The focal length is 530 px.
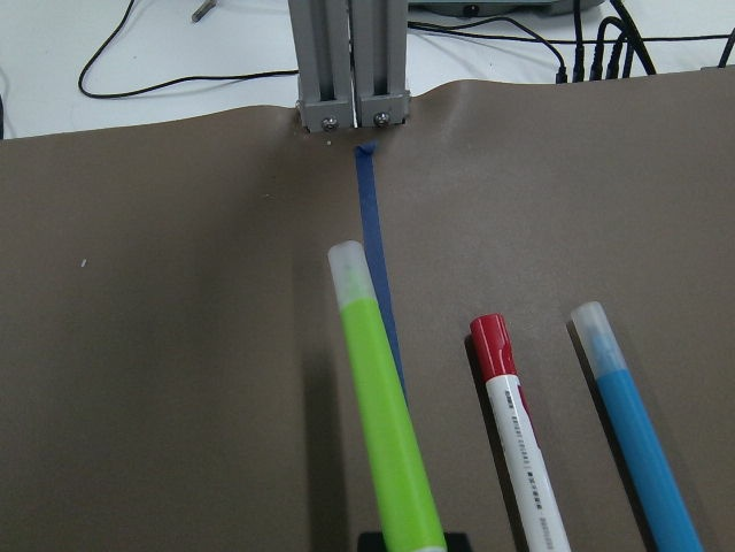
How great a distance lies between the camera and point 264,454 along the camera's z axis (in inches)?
9.29

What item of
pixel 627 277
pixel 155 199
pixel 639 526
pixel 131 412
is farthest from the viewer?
pixel 155 199

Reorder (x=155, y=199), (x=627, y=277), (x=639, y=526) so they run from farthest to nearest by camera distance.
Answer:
(x=155, y=199) > (x=627, y=277) > (x=639, y=526)

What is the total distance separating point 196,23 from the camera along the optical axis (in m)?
0.609

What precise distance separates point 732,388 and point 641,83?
221 mm

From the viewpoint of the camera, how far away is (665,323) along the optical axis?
265 mm

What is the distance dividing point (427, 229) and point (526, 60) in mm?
343

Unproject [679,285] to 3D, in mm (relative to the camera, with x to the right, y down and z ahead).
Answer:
(163, 6, 277)

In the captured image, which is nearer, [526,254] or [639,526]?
[639,526]

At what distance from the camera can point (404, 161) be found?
0.329 m

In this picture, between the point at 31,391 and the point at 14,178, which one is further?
the point at 14,178

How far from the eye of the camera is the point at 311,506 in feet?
0.734

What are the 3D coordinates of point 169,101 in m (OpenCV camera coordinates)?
(-0.201, -0.174, 0.536)

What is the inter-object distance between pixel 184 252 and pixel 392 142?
0.144 m

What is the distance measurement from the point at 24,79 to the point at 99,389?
1.543ft

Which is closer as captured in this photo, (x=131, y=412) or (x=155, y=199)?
(x=131, y=412)

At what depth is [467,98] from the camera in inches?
13.90

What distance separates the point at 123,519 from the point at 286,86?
43.6 centimetres

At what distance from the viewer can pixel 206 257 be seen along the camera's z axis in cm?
29.7

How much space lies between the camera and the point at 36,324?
27.6 cm

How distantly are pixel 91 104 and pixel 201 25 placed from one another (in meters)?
0.159

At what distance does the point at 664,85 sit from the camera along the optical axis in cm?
36.3

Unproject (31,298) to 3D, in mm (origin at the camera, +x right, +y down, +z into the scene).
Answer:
(-182, 13, 285)
